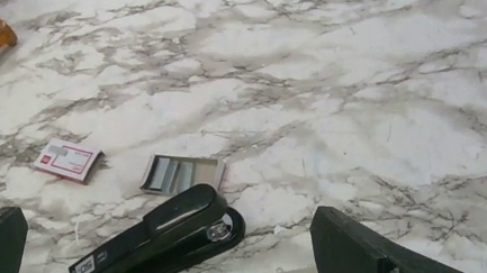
The depth at the black stapler located at (192, 228) is 15.3 inches.
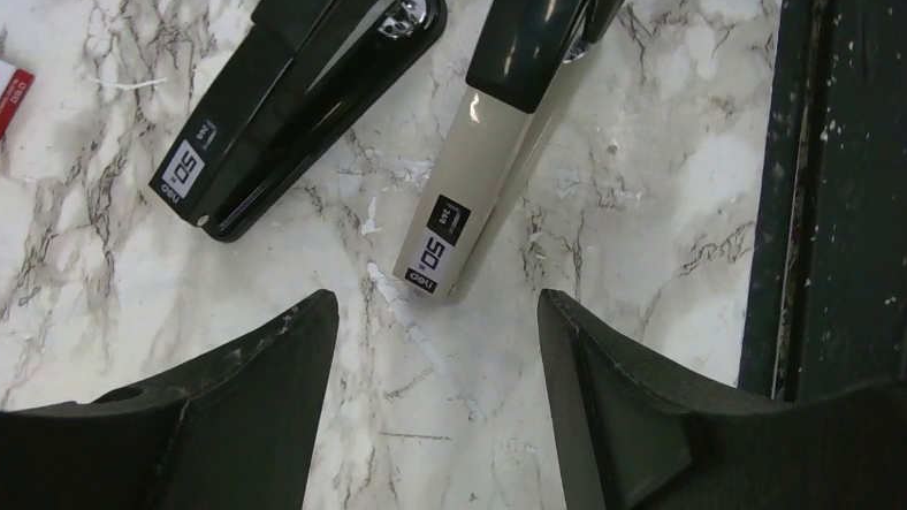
The depth at the red packet located at (0, 81) is 9.2 inches.
